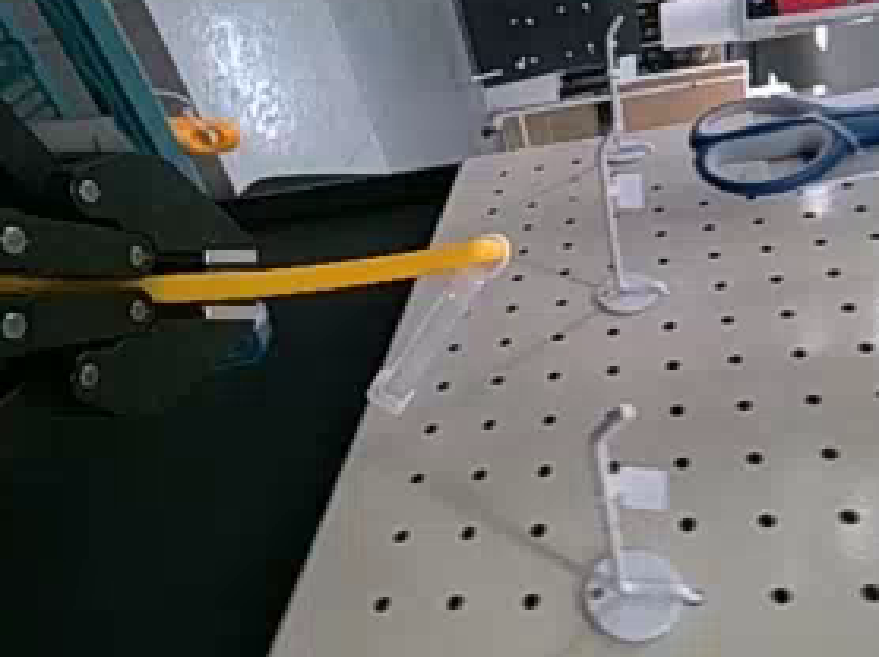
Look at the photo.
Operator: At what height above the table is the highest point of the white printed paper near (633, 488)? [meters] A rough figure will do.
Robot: ~0.07 m.
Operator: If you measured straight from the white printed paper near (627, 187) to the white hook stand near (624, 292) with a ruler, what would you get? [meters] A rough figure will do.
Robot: ~0.07 m.
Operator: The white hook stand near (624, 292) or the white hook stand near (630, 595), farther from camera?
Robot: The white hook stand near (624, 292).
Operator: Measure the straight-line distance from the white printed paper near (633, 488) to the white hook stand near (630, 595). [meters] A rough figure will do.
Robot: ~0.06 m.
